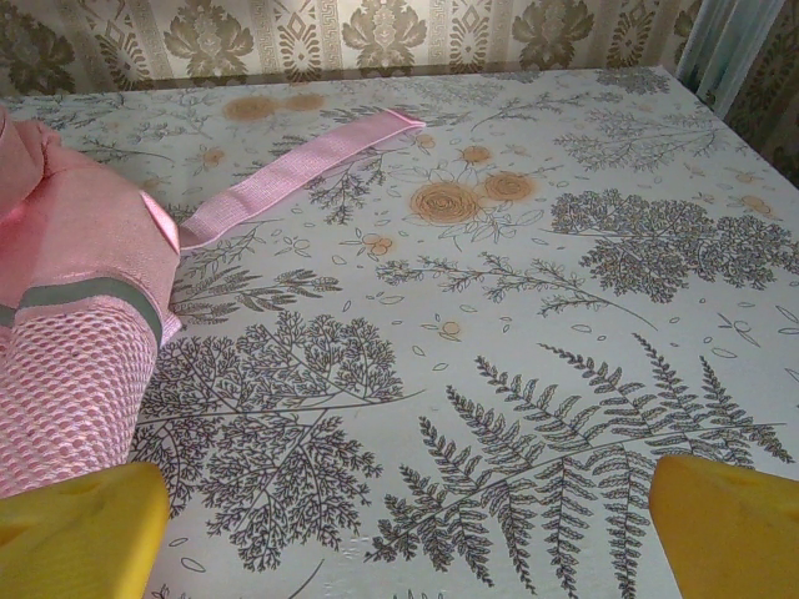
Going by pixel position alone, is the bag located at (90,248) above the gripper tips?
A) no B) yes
B
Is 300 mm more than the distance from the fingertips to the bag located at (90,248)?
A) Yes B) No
A
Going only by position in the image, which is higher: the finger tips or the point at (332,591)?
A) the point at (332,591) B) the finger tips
B
